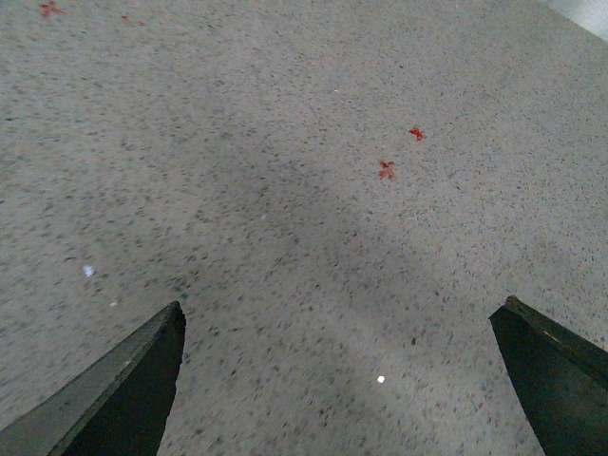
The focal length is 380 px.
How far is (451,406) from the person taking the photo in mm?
187

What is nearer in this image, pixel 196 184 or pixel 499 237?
pixel 196 184

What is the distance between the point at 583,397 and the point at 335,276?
140mm

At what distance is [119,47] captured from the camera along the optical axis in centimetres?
25.8

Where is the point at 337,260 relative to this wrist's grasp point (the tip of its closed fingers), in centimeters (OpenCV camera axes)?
(1.0, -0.6, 11.2)

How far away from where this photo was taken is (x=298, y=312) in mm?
194

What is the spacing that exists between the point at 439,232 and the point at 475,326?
60mm

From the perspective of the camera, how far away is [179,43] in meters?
0.274

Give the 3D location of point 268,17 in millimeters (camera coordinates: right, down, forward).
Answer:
(-29, -179, 311)

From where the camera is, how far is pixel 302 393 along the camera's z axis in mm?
175

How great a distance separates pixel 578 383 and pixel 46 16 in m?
0.343

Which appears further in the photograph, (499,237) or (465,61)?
(465,61)

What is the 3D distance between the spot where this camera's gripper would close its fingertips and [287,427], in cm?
9.3

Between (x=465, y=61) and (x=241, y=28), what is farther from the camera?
(x=465, y=61)

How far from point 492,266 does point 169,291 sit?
189 mm

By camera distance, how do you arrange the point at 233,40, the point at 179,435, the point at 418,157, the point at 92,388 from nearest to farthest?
the point at 92,388
the point at 179,435
the point at 418,157
the point at 233,40

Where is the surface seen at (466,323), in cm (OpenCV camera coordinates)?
(9.1, 5.0, 21.1)

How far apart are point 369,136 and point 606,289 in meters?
0.185

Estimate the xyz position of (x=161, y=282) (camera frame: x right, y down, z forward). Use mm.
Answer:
(-70, 24, 187)

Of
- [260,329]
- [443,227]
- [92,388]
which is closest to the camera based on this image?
[92,388]

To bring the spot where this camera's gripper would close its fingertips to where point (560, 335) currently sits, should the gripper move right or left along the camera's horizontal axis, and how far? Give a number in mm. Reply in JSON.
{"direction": "right", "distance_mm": 48}

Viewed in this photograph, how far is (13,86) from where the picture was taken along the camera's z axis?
0.224 m

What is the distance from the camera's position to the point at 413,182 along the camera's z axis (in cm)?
25.4

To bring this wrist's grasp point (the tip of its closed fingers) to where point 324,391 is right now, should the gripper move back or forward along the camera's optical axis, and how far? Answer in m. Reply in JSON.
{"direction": "forward", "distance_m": 0.076}

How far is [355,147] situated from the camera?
259 mm

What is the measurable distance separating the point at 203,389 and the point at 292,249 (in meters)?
0.083

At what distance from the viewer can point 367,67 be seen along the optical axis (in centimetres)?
30.6
